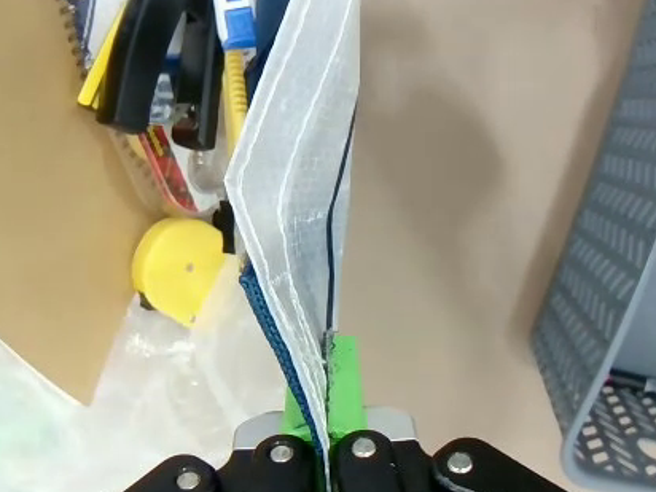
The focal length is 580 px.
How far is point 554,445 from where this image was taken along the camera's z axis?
37.2cm

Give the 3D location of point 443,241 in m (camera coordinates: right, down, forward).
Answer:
(0.071, -0.003, 0.351)

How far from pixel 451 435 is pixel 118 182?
270 mm

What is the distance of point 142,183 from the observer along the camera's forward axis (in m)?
0.303

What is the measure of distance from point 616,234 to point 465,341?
5.31 inches

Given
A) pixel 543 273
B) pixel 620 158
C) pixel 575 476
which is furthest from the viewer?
pixel 543 273

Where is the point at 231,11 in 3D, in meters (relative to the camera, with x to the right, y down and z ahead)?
(-0.043, -0.103, 0.237)

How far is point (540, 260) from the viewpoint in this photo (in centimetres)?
34.8

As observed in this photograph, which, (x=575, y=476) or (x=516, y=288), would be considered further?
(x=516, y=288)

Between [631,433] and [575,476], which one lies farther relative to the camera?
[631,433]

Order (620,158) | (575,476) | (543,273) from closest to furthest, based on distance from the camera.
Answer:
(575,476) < (620,158) < (543,273)

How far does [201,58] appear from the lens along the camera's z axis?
257 mm

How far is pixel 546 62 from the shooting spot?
1.059ft

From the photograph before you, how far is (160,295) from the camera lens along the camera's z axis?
30.7 centimetres

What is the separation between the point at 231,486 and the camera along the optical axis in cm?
9.9

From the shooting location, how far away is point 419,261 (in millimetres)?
355

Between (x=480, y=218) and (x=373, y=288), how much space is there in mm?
80

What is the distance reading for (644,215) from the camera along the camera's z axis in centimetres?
22.9

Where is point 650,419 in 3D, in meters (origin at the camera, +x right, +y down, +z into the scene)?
(0.206, 0.112, 0.318)

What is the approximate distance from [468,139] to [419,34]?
0.231 ft

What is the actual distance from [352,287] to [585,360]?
0.518 feet

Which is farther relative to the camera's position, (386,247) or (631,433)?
(386,247)

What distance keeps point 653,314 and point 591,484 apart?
0.164 m
